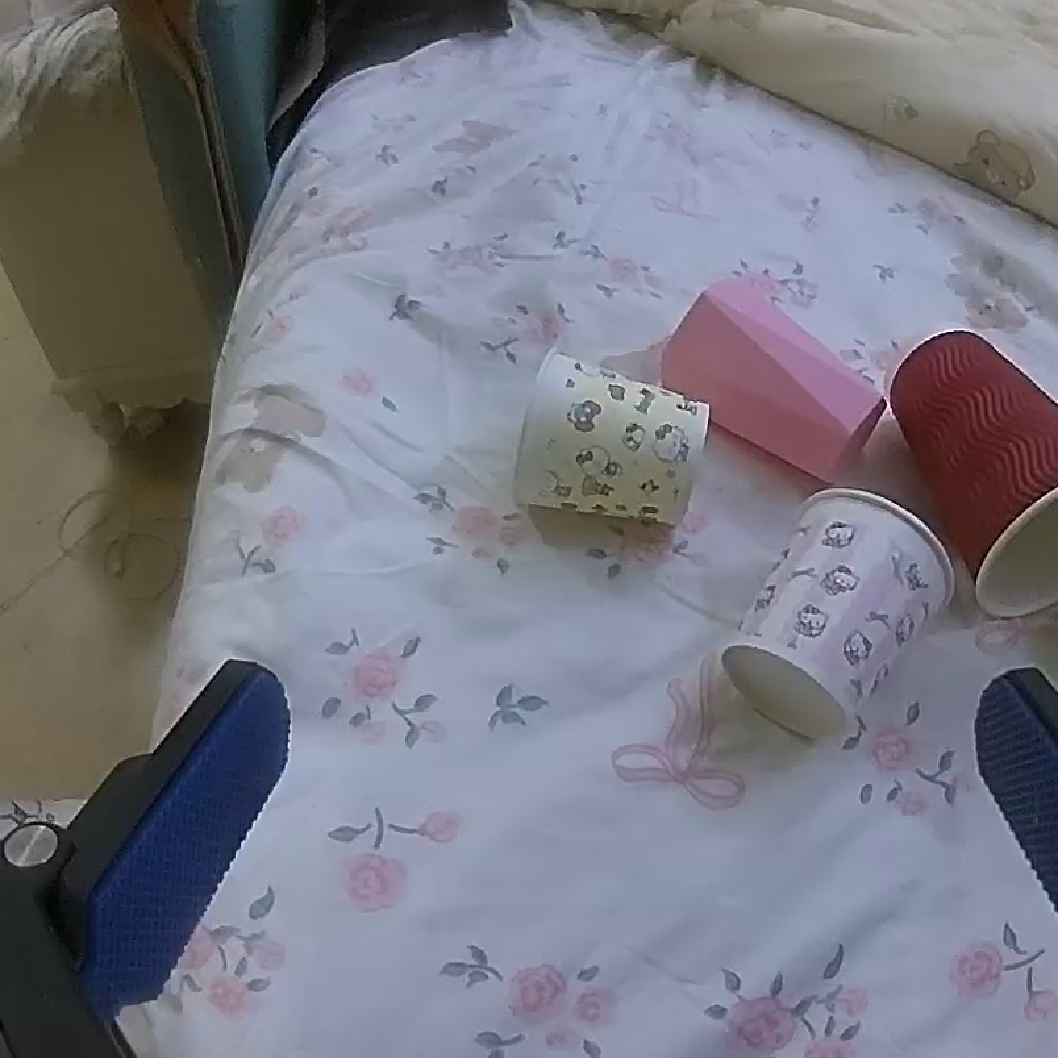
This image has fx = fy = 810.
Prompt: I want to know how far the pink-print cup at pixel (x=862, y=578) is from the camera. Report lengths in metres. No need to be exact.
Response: 0.27

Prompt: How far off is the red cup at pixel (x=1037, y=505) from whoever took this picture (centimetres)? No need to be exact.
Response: 28

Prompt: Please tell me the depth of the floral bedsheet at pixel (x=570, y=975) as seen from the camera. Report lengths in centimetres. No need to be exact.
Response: 21

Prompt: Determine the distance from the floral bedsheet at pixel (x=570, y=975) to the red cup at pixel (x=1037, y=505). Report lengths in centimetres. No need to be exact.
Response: 23

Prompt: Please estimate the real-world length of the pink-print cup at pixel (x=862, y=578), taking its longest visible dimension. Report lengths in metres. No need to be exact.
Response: 0.09

